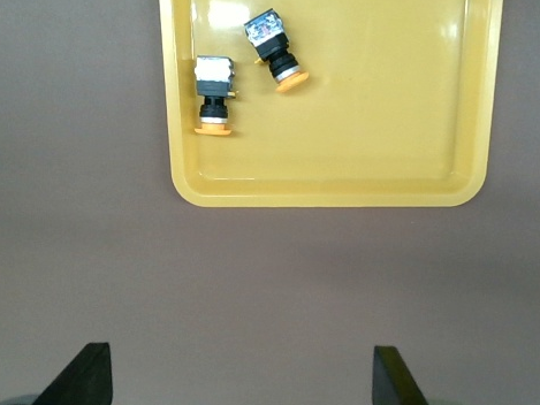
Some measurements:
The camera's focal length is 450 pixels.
From the tips of the fingers, how far forward along the approach axis is the yellow tray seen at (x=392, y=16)? (in centimeters) Roughly is fine.
Answer:
Looks like 32cm.
Which way is the yellow tray from the gripper, left or right?
Answer:
Hmm, right.
